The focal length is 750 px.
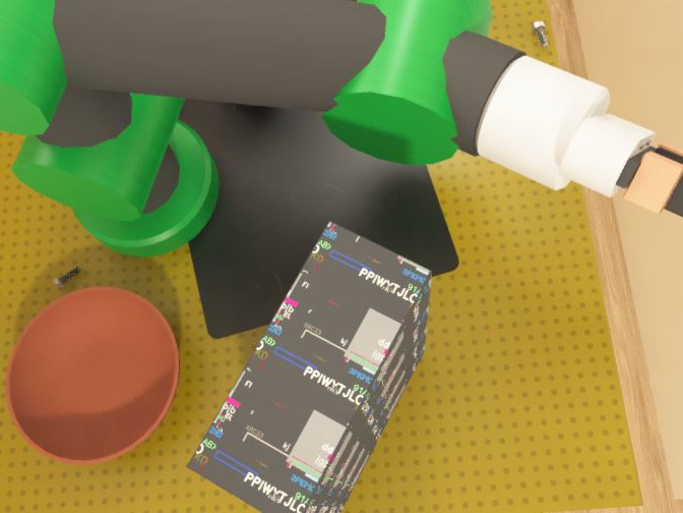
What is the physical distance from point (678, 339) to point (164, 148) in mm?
1014

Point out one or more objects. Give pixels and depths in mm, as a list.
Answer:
- box (320, 380): 380 mm
- bowl (92, 376): 614 mm

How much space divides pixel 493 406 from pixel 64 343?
352mm

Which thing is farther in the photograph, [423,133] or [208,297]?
[208,297]

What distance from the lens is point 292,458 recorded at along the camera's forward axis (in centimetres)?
36.9

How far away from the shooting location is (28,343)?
0.599 metres

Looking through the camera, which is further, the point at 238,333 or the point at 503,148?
the point at 238,333

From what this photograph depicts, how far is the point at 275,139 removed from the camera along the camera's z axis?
0.672 meters

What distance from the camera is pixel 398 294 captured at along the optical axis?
1.282 ft

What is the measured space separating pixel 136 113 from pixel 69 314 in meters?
0.188

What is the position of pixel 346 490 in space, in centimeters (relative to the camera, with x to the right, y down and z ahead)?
(0.3, 16.2, 52.0)

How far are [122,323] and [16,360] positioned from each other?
0.279ft

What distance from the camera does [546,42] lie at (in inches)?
26.45

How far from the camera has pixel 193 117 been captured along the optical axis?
686 mm

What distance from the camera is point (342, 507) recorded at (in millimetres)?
555

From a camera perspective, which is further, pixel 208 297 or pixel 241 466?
pixel 208 297

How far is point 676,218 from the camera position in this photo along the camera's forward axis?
48.11 inches

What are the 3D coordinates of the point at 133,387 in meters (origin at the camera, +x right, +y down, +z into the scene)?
(-0.169, 0.106, 0.608)
